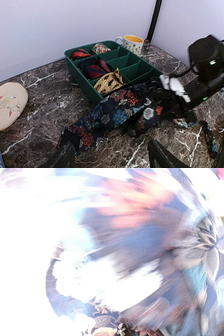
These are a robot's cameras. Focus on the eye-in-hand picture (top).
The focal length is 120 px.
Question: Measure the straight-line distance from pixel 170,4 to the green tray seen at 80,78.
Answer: 77.9 cm.

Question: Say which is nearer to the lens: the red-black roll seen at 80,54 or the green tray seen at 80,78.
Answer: The green tray.

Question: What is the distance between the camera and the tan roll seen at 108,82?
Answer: 34.1 cm.

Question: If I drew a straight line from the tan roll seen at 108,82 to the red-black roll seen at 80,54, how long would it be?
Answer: 16.8 cm.

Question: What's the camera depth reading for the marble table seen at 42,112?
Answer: 31.5 cm.

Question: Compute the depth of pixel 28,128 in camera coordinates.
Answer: 26.9 cm.

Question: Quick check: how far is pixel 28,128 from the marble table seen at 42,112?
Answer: 6.6 cm.

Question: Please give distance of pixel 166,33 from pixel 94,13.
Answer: 54.5 cm.

